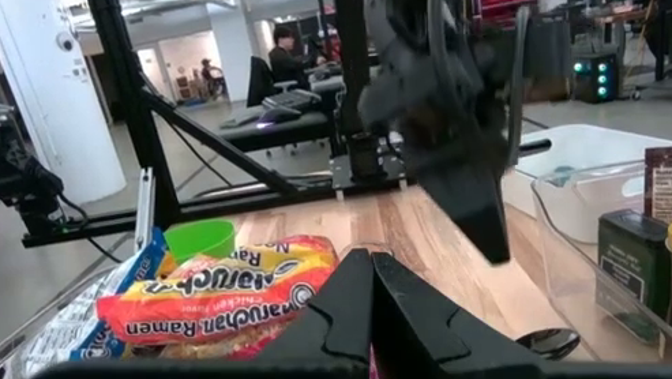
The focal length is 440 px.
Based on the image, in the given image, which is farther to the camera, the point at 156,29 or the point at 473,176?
the point at 156,29

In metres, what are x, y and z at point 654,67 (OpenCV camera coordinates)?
(3.389, -1.297, 4.734)

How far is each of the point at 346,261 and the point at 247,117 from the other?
4.657 feet

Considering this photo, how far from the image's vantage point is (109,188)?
12.402 ft

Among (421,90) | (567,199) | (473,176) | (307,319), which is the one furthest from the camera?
(567,199)

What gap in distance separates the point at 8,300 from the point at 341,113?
9.382 ft

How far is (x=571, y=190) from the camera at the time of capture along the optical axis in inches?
18.12

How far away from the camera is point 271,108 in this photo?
1406mm

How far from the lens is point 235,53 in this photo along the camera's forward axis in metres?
5.04

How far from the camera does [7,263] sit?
10.464 ft

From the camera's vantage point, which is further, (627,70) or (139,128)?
(627,70)

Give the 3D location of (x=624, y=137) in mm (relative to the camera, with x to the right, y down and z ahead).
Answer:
(355, -65, 547)

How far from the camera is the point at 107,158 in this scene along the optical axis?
3.76 meters

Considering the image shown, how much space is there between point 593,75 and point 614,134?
4722mm

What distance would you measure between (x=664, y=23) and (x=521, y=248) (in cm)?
522.3

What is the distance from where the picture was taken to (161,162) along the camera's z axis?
770mm

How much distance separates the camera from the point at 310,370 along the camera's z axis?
0.04 meters

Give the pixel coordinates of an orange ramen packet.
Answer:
(221, 304)
